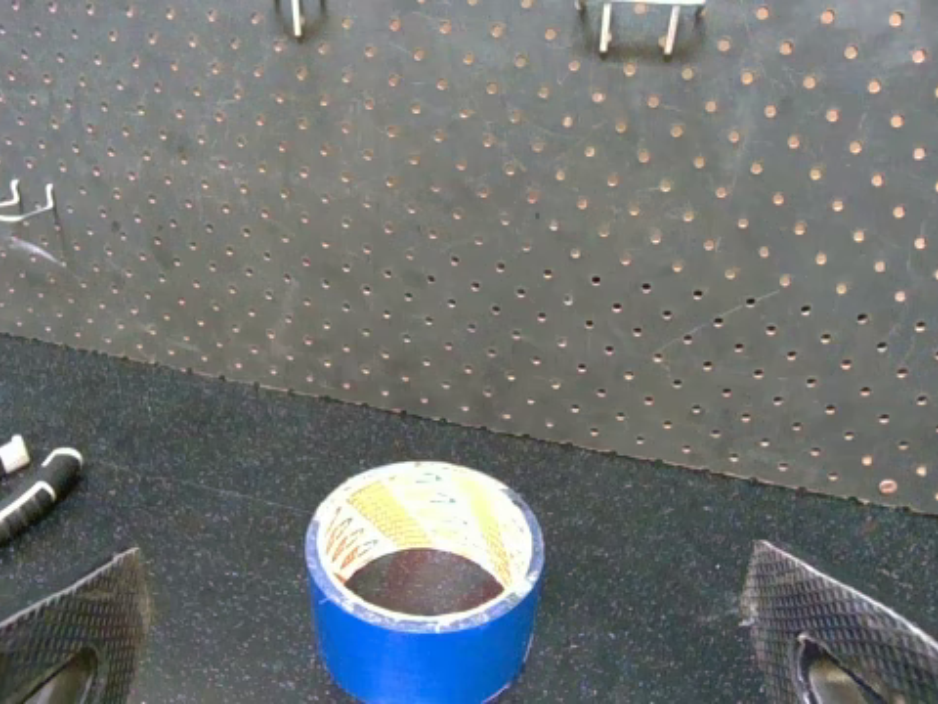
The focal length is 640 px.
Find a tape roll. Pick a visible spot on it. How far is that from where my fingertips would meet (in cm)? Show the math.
Where the fingertips would meet: pixel (449, 555), depth ≈ 9.9 cm
Tape roll: pixel (401, 656), depth ≈ 22.3 cm
Ahead = object depth − fingertip depth = 22.3 − 9.9 = 12.4 cm
Right of the fingertips ≈ -1.7 cm
Down from the fingertips ≈ 7.4 cm
Distance = √(ahead² + right² + down²) = √(12.4² + (-1.7)² + 7.4²) = 14.5 cm
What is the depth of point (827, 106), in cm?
27.5
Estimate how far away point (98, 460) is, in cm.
35.7
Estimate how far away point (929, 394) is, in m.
0.312
